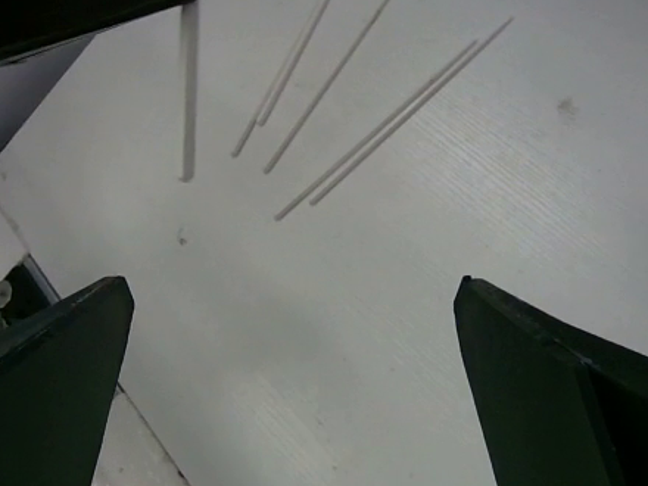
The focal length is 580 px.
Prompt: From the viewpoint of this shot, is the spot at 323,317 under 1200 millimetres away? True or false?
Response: True.

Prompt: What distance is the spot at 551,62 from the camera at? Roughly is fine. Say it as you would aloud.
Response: Four hundred seventy-one millimetres.

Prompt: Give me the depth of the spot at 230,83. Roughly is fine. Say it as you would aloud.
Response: Five hundred seventy-five millimetres.

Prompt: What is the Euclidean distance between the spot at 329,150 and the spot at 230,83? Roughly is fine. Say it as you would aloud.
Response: One hundred thirty-seven millimetres.

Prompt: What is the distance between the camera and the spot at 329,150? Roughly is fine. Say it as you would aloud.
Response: Five hundred twenty-two millimetres.

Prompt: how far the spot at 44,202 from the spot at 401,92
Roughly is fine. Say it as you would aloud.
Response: Four hundred seven millimetres.

